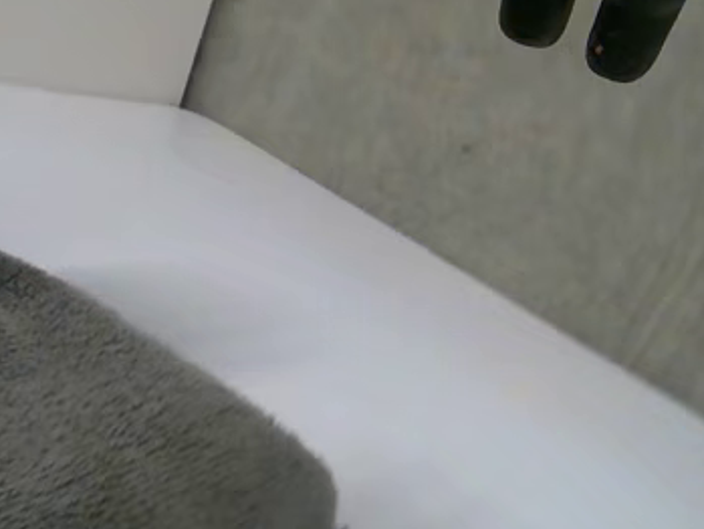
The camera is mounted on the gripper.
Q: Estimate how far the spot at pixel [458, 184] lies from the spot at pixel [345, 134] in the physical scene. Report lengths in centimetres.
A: 15.0 centimetres.
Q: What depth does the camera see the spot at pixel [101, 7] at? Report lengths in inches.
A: 28.6 inches.
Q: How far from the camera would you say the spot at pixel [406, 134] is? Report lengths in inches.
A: 31.6 inches.
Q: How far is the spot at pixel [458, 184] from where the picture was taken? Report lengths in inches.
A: 30.1 inches.
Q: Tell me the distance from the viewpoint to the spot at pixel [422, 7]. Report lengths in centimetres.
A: 79.3 centimetres.
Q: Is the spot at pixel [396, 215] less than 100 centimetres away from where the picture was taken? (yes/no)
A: Yes.
